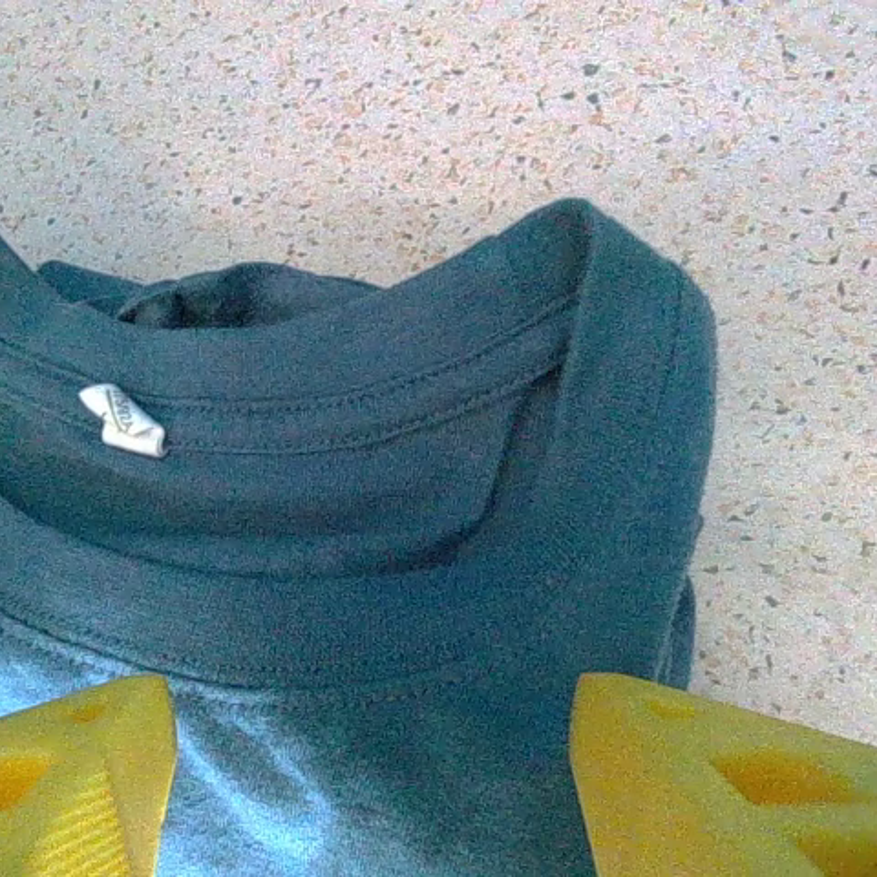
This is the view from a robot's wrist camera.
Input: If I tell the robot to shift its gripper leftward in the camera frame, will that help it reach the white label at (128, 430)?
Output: yes
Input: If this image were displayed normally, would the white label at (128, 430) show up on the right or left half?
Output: left
